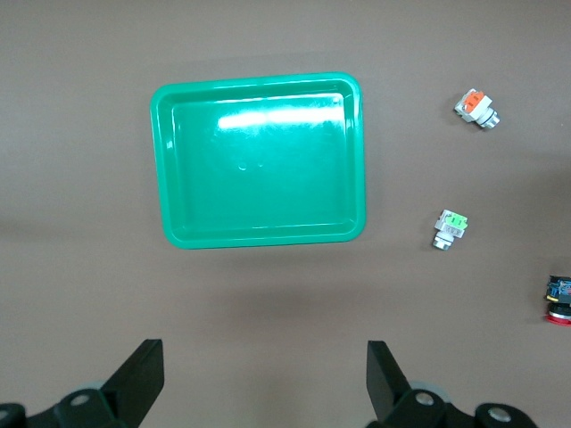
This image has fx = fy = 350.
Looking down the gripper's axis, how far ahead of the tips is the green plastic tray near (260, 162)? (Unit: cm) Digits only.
42.0
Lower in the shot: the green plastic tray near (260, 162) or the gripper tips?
the gripper tips
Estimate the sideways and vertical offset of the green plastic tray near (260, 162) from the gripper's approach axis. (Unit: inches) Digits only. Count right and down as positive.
-1.4, -4.6
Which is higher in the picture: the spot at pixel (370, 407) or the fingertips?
the fingertips
